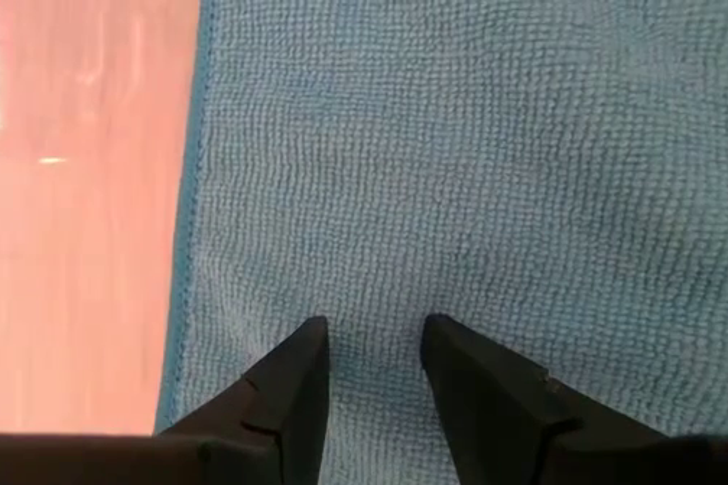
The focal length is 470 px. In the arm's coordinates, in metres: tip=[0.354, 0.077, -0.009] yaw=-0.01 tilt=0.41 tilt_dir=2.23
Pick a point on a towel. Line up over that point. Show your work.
Towel: at (504, 163)
Going straight down, the gripper lands at: (390, 338)
Error right in the image ≈ 0.028 m
Error up in the image ≈ 0.042 m
Image right, in the arm's axes = (cos(yaw), sin(yaw)) = (cos(-0.01), sin(-0.01)) = (1.000, -0.010)
Image up, in the arm's axes = (-sin(yaw), cos(yaw)) = (0.010, 1.000)
Move = error right × image right + error up × image up = 0.028 × (1.000, -0.010) + 0.042 × (0.010, 1.000) = (0.028, 0.042) m
New position = tip + move = (0.354, 0.077) + (0.028, 0.042) = (0.382, 0.119) m
Distance to move = √(0.028² + 0.042²) = 0.050 m
Lined up to begin with (within 0.02 m)? 0.050 ≥ 0.02, so no
